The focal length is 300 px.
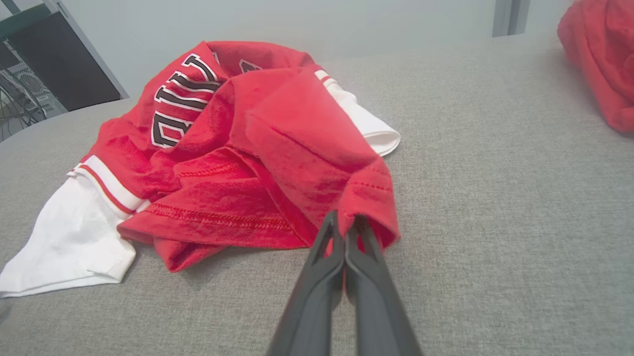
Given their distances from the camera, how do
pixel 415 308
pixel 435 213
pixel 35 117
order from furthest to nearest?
pixel 35 117, pixel 435 213, pixel 415 308

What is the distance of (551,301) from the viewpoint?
4.87 inches

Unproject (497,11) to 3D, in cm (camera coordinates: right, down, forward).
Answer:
(35.0, -32.6, 56.4)

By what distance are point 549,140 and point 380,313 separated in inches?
7.78

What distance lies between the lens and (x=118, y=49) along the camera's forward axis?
31.42 inches

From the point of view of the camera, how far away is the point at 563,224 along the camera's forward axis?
0.477ft

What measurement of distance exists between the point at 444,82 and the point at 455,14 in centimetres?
42.0

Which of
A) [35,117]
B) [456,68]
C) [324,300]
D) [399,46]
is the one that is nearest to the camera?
[324,300]

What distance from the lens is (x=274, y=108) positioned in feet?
0.417

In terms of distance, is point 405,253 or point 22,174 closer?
point 405,253

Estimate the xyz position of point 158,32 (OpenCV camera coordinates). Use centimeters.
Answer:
(-37.1, -34.2, 74.4)

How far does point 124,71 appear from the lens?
843 mm

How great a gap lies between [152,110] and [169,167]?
0.053 metres

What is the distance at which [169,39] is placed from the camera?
0.751m

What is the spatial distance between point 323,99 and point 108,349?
0.181 metres

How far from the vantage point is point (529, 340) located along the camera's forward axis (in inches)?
4.61

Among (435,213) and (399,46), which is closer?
(435,213)

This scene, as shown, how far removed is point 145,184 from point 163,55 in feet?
2.322

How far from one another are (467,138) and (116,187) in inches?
9.48

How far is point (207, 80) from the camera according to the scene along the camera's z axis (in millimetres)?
223

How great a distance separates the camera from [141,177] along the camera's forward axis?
0.206 m

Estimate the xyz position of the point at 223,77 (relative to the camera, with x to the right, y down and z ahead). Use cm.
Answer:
(-6.8, -7.3, 22.9)

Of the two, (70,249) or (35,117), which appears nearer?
(70,249)
